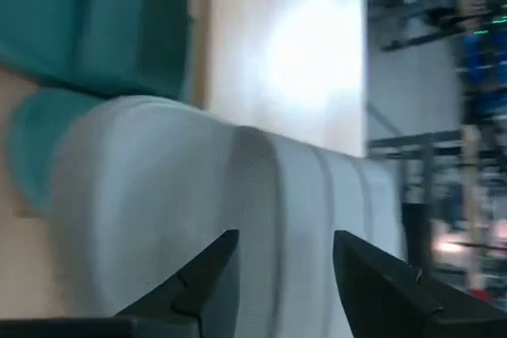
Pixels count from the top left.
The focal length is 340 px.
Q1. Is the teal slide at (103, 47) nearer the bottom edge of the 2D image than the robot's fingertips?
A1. No.

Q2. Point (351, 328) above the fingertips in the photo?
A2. No.

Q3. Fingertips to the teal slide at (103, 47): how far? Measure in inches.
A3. 7.5 in.

